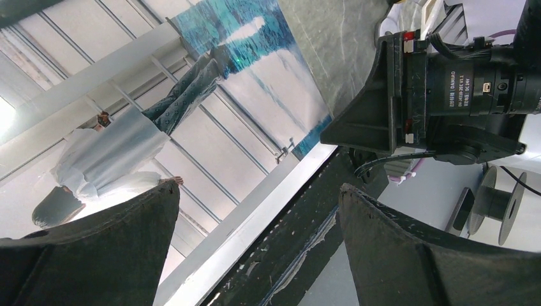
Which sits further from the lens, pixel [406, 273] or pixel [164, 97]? Of pixel [164, 97] and pixel [406, 273], the more distant from the viewpoint is pixel [164, 97].
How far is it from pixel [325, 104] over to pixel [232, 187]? The distance from pixel [325, 104] to pixel [232, 187] is 6.1 in.
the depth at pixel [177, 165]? The camera sees pixel [177, 165] at a depth of 9.3 in.
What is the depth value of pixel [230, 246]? Pixel [230, 246] has a depth from the camera of 11.2 in.
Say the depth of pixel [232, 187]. Pixel [232, 187] sits 10.7 in from the camera.
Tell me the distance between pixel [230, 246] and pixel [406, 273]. Measured point to point, pixel [230, 246] and pixel [406, 273] are 9.1 in apart.
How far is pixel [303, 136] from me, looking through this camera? Pixel [303, 136] is at a depth of 12.5 in.
